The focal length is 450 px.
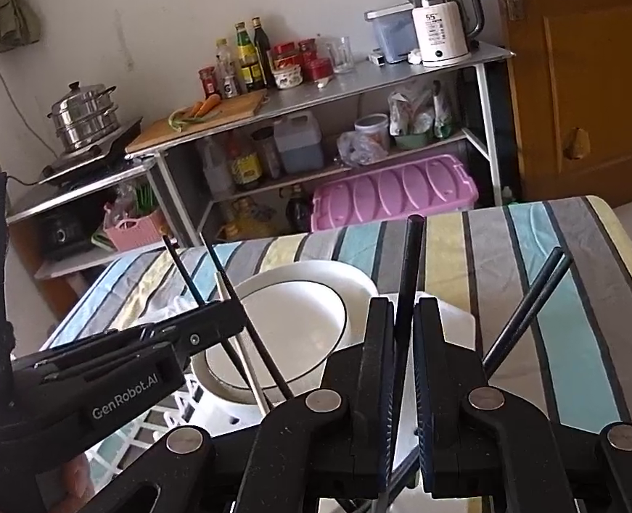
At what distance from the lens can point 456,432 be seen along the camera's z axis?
7.5cm

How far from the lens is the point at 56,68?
1.54 meters

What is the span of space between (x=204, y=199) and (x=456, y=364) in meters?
1.58

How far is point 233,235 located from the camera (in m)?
1.59

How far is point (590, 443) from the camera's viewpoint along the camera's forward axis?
66 mm

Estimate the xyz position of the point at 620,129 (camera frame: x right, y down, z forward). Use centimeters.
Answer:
(110.9, -45.0, 131.5)

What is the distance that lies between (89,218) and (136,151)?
0.43 m

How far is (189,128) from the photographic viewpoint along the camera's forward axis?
4.151 feet

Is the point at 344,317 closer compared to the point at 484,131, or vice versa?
the point at 344,317

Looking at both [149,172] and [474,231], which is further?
[149,172]

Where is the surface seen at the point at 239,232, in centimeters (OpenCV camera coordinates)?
(-28.3, -8.4, 162.6)

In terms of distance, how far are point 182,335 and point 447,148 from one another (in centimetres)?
153.1

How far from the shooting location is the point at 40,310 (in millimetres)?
1535

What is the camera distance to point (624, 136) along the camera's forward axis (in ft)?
4.36

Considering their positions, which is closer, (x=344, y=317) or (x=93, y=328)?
(x=344, y=317)

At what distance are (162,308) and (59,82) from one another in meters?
1.59

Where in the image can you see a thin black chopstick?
[411,265]

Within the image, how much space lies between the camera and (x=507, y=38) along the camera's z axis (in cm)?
115.8
